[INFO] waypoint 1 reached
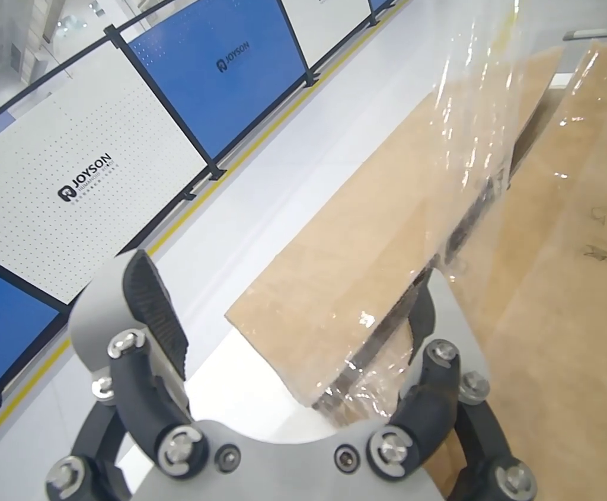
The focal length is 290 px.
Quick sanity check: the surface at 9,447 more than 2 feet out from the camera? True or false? true
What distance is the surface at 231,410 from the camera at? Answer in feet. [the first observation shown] 1.1 feet
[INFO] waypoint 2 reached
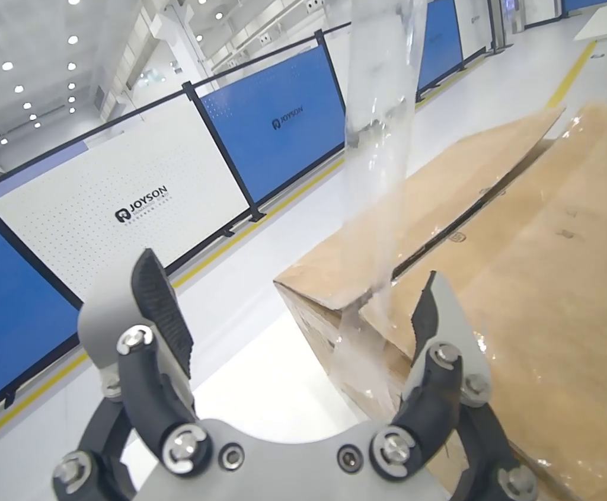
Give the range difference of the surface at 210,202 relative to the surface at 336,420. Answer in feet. 6.3 feet
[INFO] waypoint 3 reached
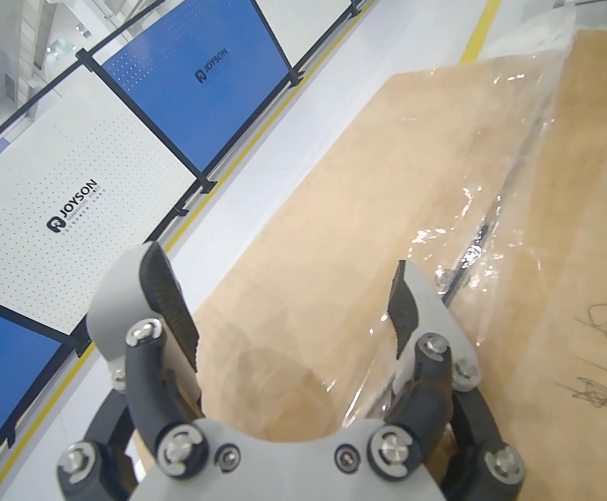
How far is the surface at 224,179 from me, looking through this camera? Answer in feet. 7.3 feet
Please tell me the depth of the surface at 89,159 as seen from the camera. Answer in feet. 5.4 feet
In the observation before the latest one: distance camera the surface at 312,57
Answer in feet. 8.4 feet
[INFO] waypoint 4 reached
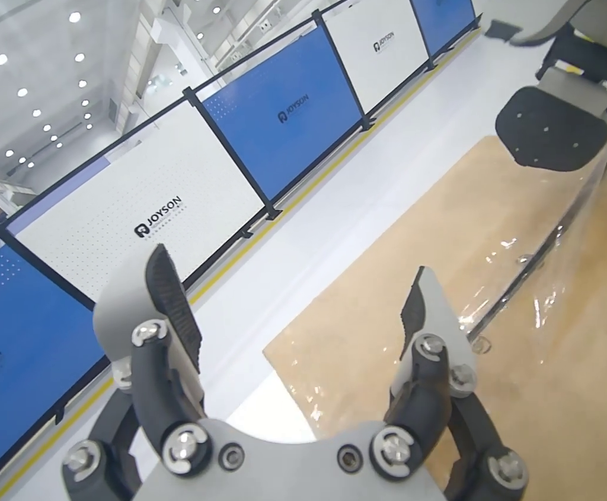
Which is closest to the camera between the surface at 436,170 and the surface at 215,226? the surface at 436,170
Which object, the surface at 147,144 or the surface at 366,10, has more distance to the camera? the surface at 366,10
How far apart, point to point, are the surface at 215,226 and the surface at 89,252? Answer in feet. 2.8 feet
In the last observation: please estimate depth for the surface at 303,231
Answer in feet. 6.5 feet
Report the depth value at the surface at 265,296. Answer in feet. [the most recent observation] 5.4 feet
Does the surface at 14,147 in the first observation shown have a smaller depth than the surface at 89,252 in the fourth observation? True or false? true
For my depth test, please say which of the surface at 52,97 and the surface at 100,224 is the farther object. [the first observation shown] the surface at 100,224
